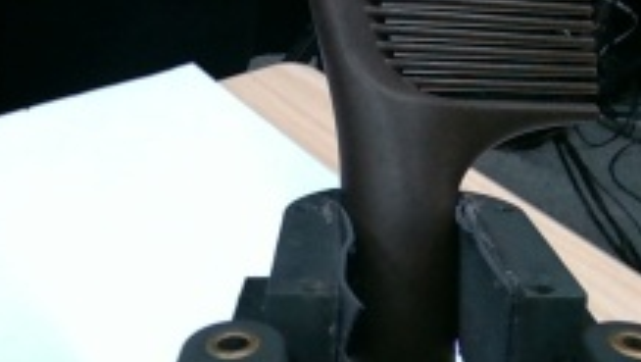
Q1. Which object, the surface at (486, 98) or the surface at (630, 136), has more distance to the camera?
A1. surface at (630, 136)

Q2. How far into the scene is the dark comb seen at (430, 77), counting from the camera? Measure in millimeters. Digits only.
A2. 86

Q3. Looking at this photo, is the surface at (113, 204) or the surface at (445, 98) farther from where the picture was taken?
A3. surface at (113, 204)

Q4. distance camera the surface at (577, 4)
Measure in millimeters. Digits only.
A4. 91

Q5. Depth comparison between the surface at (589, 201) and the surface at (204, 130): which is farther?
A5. surface at (589, 201)

